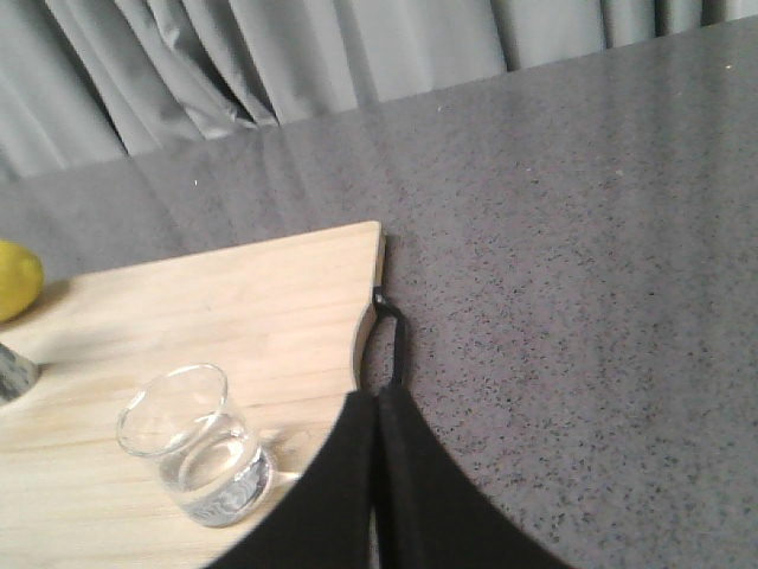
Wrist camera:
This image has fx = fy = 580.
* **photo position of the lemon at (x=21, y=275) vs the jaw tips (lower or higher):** higher
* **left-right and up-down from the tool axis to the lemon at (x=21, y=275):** 276 mm to the left, 91 mm down
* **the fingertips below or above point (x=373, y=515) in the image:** above
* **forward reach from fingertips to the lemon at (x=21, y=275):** 329 mm
